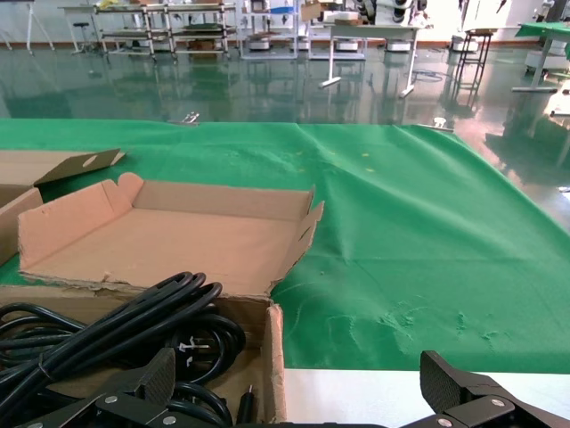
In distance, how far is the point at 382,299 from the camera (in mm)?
314

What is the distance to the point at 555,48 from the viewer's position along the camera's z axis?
3.527 meters

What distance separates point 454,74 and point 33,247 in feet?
15.108

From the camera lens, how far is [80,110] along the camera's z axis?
3.277m

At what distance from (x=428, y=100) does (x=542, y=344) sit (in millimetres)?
3470

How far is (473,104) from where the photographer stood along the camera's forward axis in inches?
126.01

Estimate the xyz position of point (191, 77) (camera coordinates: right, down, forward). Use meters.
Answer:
(-1.142, -1.665, 4.177)

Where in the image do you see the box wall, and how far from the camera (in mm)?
(273, 357), 208 mm

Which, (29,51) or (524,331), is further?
(29,51)

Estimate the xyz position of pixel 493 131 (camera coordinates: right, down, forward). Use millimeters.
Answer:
(1607, -654, 2685)

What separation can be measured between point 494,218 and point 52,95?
4.443 m

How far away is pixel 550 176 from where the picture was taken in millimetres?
2065

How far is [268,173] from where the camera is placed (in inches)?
21.04

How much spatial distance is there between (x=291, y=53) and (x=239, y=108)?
2117 millimetres

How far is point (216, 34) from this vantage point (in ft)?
15.720

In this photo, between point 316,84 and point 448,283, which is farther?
point 316,84

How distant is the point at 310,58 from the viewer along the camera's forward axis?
463.8 cm

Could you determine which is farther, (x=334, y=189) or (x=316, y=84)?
(x=316, y=84)
